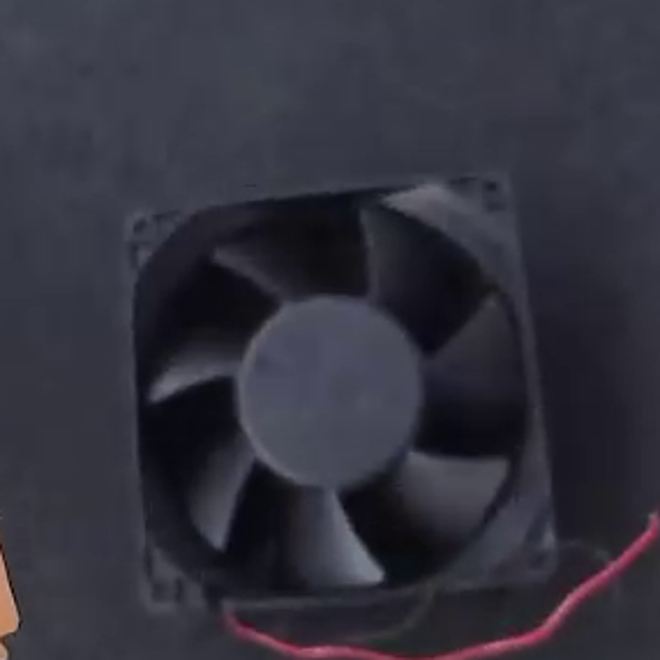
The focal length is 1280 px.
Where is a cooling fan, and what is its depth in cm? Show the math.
Location: (333, 391)
Endpoints: (315, 193), (357, 593)
Span in the image = √((357 - 315)² + (593 - 193)²) = 402 px
Physical span ≈ 9.3 cm
Depth = focal length · physical span / span in the image = 1280 · 9.3 / 402 = 29.6 cm
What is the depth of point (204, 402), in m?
0.286
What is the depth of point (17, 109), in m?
0.337
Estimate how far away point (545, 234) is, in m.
0.326
